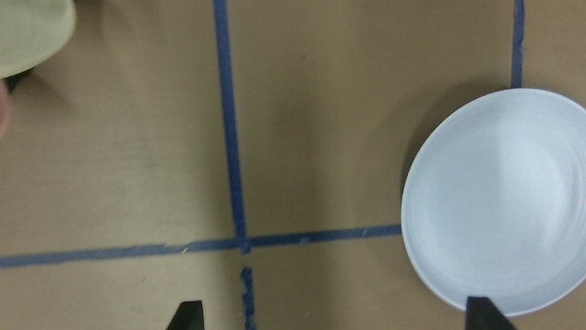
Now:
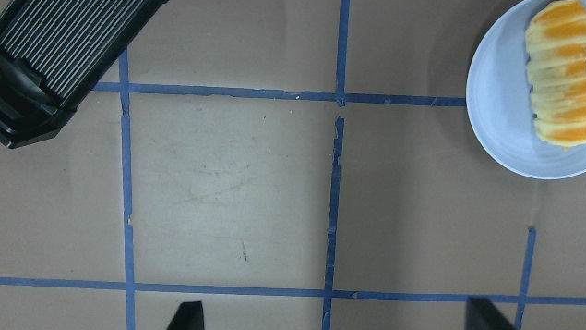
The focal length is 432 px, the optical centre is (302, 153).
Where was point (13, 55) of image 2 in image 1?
out of view
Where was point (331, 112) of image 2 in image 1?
[234, 262]
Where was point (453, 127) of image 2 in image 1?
[392, 259]
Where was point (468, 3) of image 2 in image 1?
[392, 109]
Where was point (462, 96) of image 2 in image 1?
[398, 223]
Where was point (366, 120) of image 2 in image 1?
[281, 266]
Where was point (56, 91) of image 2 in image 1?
out of view
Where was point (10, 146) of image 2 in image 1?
out of view
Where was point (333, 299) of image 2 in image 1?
out of view
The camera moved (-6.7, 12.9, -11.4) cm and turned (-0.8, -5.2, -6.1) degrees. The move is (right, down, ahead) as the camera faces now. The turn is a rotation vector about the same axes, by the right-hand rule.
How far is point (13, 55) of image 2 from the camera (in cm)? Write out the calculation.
Match in image 1: out of view, so can't triangulate
Estimated depth ≈ 45.4 cm
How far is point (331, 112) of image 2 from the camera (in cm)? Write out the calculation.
Match in image 1: (234, 262)
Lens distortion: small
Corrected for the turn = (234, 262) rotated by (0.8, 5.2, 6.1) degrees = (263, 249)
Shift in y = 249 - 112 = 137 px
Pixels from centre = 249 - 153 = 96 px
Depth = (focal length · move down - pixels from centre · move ahead) / shift = (432 · 12.9 - 96 · (-11.4)) / 137 = (5572.8 - (-1094.4)) / 137 = 6667.2 / 137 = 48.7 cm
